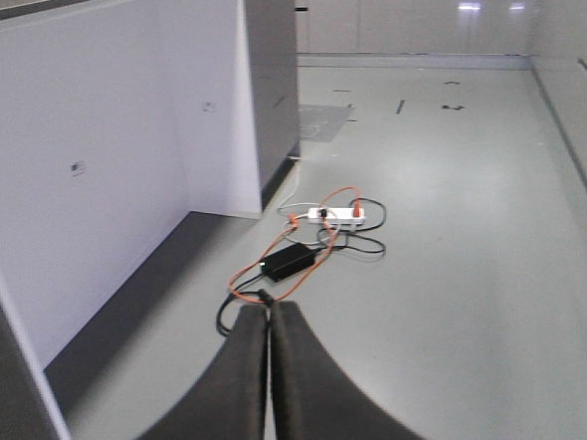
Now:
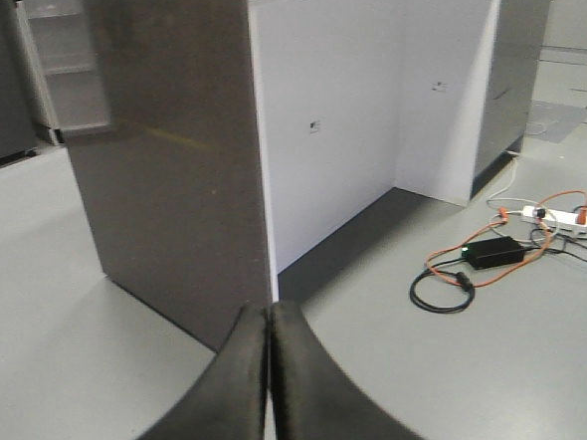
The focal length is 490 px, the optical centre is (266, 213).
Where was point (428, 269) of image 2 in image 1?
[231, 293]
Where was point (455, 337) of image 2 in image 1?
hidden
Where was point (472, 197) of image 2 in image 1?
[263, 208]
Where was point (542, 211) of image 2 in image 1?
[324, 211]
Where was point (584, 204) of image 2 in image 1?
[357, 197]
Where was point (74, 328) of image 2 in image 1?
out of view
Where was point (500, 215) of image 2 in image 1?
[291, 221]
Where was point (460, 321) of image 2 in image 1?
hidden
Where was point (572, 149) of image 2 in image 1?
[342, 146]
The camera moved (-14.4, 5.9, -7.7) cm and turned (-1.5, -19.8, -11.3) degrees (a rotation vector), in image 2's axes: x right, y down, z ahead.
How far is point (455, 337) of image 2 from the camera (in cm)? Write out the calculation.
Same point in image 1: hidden, so can't triangulate
Depth by eye ≈ 134.2 cm
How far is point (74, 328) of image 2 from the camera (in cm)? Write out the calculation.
Same point in image 1: out of view, so can't triangulate
Depth by eye ≈ 146.0 cm
